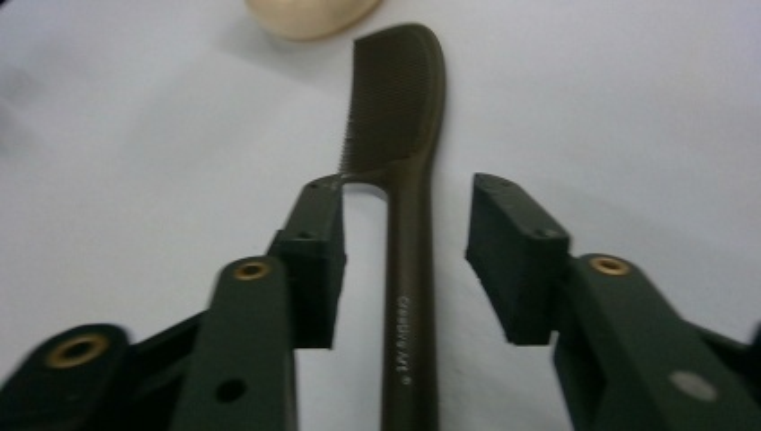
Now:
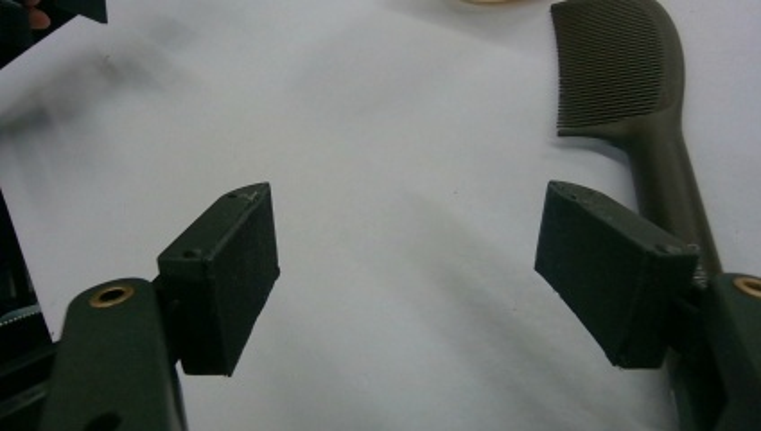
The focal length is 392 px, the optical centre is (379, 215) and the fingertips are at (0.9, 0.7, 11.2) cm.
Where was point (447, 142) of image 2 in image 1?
[253, 195]
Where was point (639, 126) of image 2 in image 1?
[397, 172]
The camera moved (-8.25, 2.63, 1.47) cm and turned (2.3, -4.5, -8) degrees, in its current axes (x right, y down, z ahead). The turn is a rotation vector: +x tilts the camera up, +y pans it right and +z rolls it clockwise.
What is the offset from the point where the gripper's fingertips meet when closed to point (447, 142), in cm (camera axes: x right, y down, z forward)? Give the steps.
In image 1: (253, 195)
Lens distortion: small
Corrected for the turn = (253, 195) rotated by (-2.3, 4.5, 8) degrees = (289, 196)
Disparity in x = 289 - 447 = -158 px
Pixels from centre = 289 - 379 = -90 px
Depth = (focal length * move right - pixels from centre * move ahead) / disparity = (392 * (-8.25) - (-90) * 1.47) / (-158) = (-3234 - (-132.3)) / (-158) = -3101.7 / (-158) = 19.6 cm
Right of the camera = (x - centre x) * depth / focal length = (447 - 379) * 19.6 / 392 = 3.4 cm
Down from the camera = (y - centre y) * depth / focal length = (142 - 215) * 19.6 / 392 = -3.7 cm
From the fingertips = (right, down, depth) - fingertips = (3.4, -3.7, 19.6) - (0.9, 0.7, 11.2) = (2.5, -4.4, 8.4) cm
Would the fingertips close on that exact spot? no
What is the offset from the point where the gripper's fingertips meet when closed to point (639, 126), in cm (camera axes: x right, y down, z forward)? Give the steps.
In image 1: (397, 172)
Lens distortion: small
Corrected for the turn = (397, 172) rotated by (-2.3, 4.5, 8) degrees = (433, 193)
Disparity in x = 433 - 639 = -206 px
Pixels from centre = 433 - 379 = 54 px
Depth = (focal length * move right - pixels from centre * move ahead) / disparity = (392 * (-8.25) - 54 * 1.47) / (-206) = (-3234 - 79.38) / (-206) = -3313.38 / (-206) = 16.1 cm
Right of the camera = (x - centre x) * depth / focal length = (639 - 379) * 16.1 / 392 = 10.7 cm
Down from the camera = (y - centre y) * depth / focal length = (126 - 215) * 16.1 / 392 = -3.7 cm
From the fingertips = (right, down, depth) - fingertips = (10.7, -3.7, 16.1) - (0.9, 0.7, 11.2) = (9.8, -4.4, 4.9) cm
Would the fingertips close on that exact spot? no
